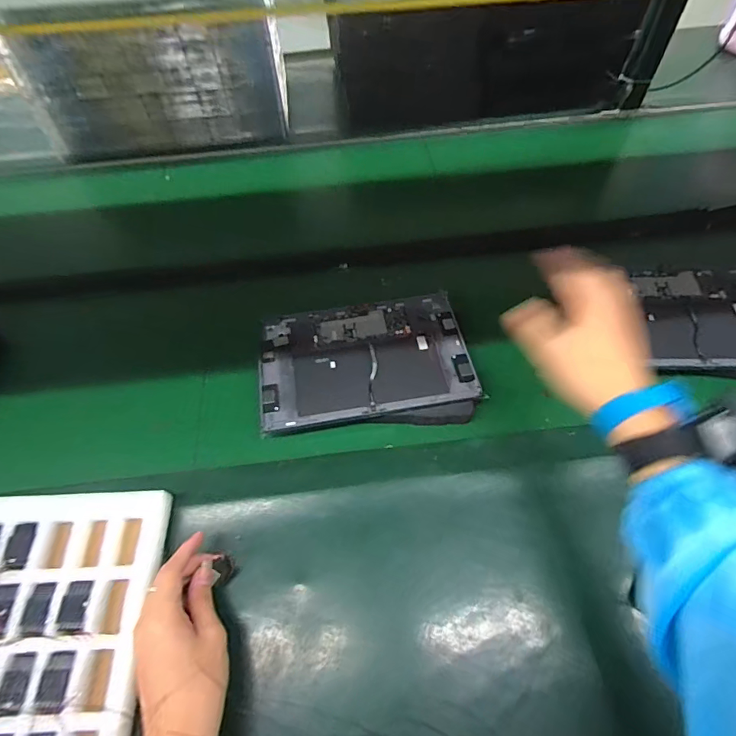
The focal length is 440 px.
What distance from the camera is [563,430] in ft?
1.609

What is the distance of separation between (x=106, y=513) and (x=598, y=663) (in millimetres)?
471

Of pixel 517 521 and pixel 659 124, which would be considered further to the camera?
pixel 659 124

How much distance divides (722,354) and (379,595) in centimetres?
47.4

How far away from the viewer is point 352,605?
0.414m

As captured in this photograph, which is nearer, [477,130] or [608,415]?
[608,415]

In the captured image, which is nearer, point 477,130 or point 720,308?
point 720,308

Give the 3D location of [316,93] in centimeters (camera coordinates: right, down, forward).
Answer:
(-12.2, -65.2, 104.6)

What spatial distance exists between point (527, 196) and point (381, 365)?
0.726m

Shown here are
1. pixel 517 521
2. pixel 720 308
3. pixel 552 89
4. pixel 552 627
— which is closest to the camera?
pixel 552 627

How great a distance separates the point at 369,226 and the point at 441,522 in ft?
2.498

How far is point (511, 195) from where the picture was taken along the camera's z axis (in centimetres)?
102.4

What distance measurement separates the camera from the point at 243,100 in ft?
2.677

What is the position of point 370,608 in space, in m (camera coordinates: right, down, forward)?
(0.003, 0.226, 0.413)

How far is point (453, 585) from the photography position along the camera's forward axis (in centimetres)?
42.0

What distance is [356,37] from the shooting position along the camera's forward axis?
75.3 cm

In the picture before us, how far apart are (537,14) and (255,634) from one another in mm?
1040

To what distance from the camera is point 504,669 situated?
0.379 metres

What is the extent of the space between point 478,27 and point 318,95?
0.414 m

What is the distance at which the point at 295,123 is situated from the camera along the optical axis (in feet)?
3.450

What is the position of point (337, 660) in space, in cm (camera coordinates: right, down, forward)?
(-2.7, 26.0, 39.1)

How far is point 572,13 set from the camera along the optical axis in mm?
791

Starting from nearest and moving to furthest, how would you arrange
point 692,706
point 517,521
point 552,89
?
point 692,706 < point 517,521 < point 552,89
